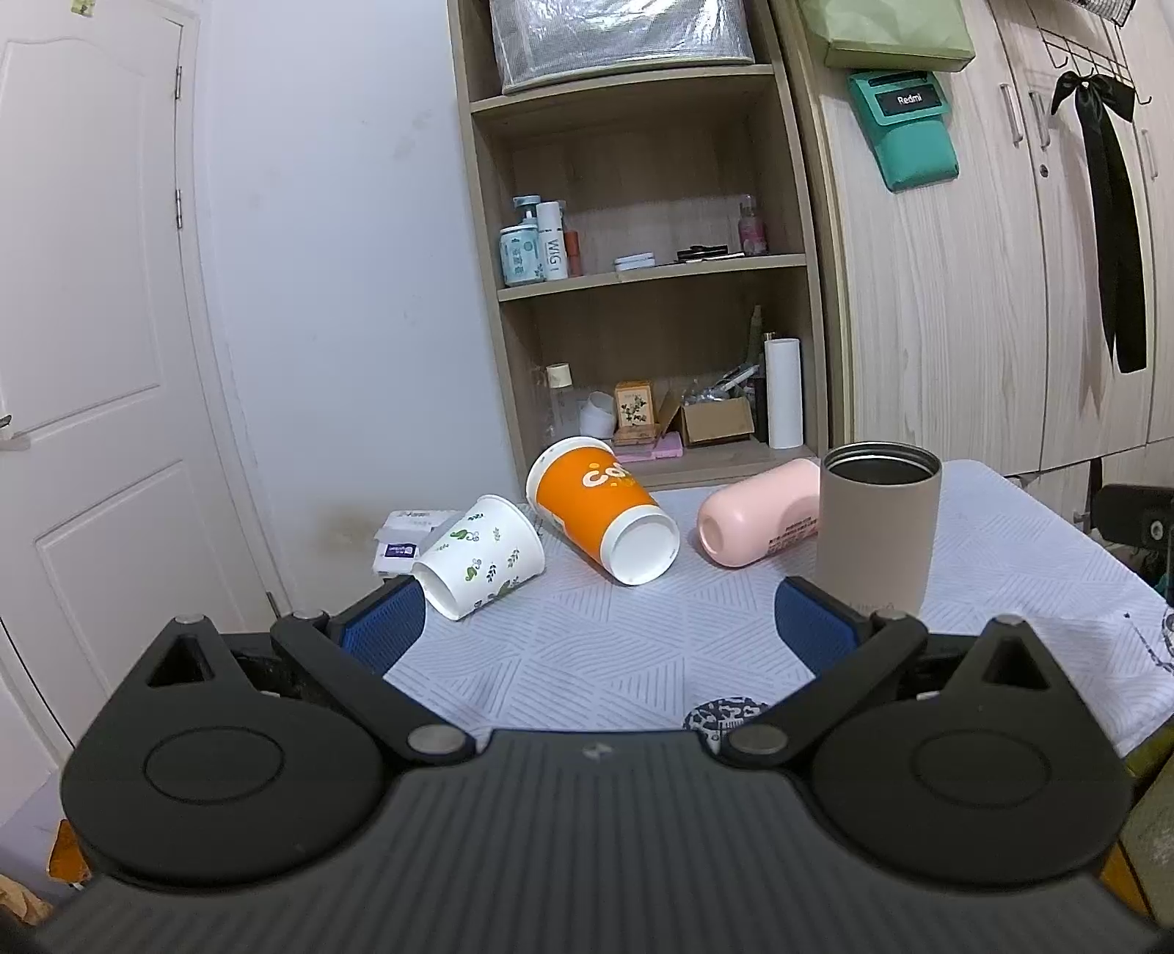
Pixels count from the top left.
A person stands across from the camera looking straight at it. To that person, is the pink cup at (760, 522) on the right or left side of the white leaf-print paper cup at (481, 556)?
left
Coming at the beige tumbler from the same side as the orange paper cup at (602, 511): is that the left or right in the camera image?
left
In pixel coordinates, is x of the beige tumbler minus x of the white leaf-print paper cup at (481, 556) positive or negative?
positive
